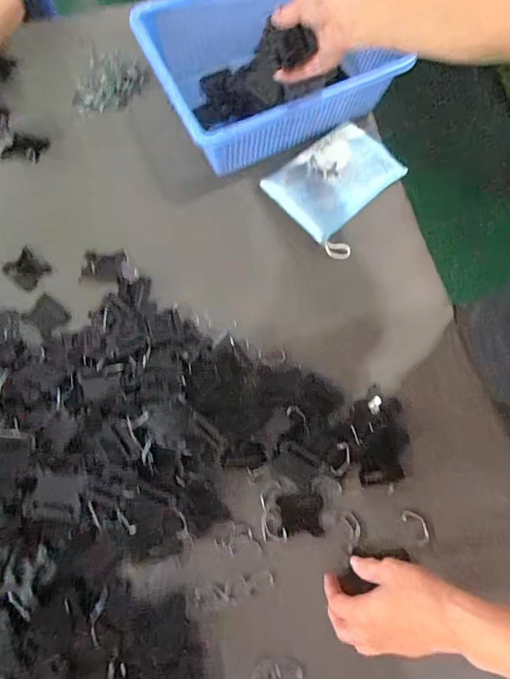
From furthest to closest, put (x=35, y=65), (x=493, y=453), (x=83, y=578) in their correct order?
(x=35, y=65) → (x=493, y=453) → (x=83, y=578)

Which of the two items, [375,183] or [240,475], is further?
[375,183]

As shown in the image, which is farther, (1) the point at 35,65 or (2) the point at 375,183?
(1) the point at 35,65

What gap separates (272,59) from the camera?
0.509 m

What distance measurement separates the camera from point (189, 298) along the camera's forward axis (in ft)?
1.723

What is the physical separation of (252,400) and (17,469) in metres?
0.249

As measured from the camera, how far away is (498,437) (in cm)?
48.6

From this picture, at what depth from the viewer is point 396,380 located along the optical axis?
0.508m

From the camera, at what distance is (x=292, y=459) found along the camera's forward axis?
473 mm

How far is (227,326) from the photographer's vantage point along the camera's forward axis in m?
0.521

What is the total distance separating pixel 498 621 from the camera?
0.958 feet

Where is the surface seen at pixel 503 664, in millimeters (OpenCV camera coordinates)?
(168, 220, 284)

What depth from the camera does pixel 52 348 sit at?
500 mm

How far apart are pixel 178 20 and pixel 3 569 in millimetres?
672

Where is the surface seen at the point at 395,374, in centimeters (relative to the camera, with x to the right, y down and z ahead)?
(17.1, 4.2, 51.0)

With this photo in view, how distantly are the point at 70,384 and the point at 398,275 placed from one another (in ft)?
1.403

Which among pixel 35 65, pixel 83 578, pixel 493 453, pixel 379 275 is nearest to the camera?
pixel 83 578

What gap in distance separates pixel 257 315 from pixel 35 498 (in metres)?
0.315

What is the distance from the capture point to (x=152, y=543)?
0.442m

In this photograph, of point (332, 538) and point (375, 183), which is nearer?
point (332, 538)

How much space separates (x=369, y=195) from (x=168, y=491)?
1.470 feet

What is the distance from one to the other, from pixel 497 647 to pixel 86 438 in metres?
0.394

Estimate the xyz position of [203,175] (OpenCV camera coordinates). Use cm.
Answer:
(-7.0, -22.4, 57.2)
